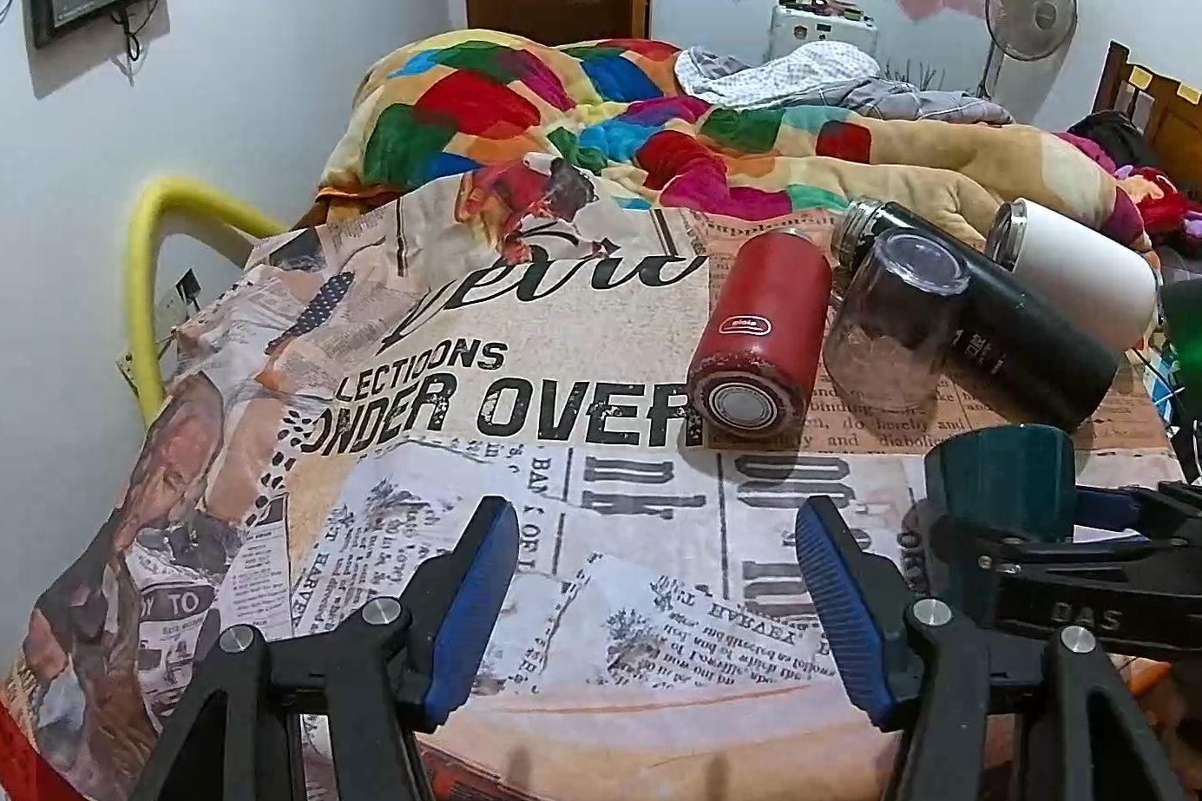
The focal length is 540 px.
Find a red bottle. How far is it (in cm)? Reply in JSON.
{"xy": [751, 377], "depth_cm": 23.1}
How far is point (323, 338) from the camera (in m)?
0.425
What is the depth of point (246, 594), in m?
0.215
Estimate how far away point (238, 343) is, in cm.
36.5
